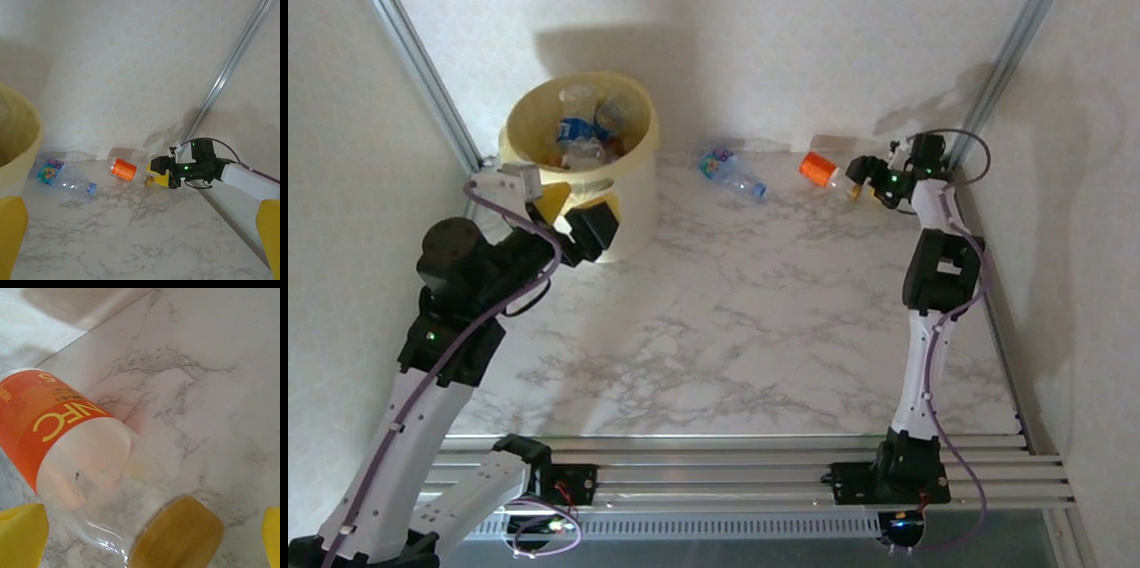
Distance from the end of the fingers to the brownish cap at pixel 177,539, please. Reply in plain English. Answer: Straight-line range from the fingertips to the brownish cap at pixel 177,539: 1 centimetre.
